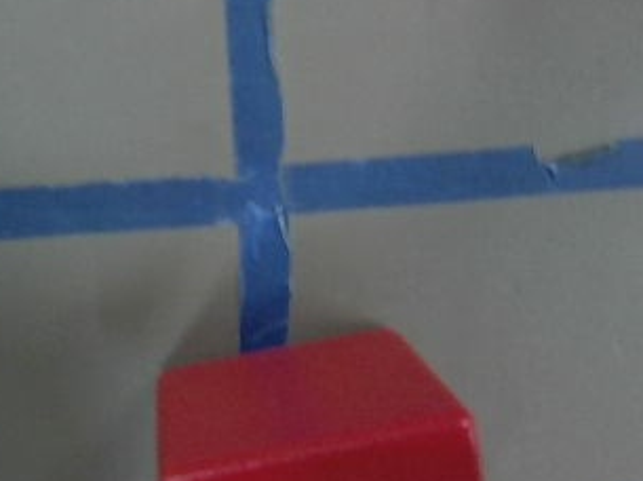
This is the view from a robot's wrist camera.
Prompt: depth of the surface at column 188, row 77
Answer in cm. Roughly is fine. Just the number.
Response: 19

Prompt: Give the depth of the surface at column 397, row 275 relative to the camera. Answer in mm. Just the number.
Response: 208

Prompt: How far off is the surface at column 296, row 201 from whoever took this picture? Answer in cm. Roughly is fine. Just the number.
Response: 20

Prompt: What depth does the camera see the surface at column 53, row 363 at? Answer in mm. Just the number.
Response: 200

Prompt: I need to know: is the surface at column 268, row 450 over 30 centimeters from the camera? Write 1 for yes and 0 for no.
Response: 0

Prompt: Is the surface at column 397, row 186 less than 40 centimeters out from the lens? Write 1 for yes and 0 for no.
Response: 1

